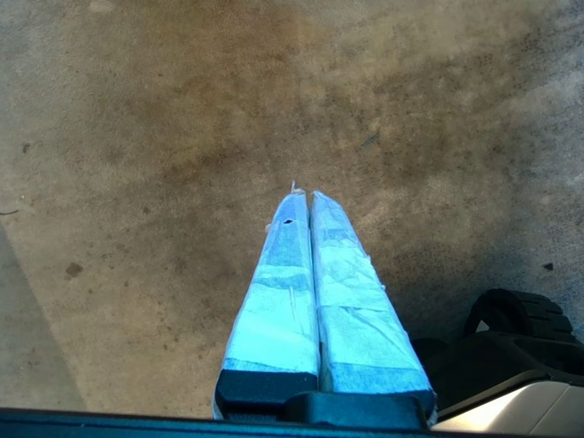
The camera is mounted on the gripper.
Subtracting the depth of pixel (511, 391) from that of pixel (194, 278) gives 21.5 centimetres.
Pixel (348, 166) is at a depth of 52.5 centimetres.
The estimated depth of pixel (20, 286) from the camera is 53.9 centimetres.
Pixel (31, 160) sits 50.1 centimetres from the camera.
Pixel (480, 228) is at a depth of 55.4 centimetres.
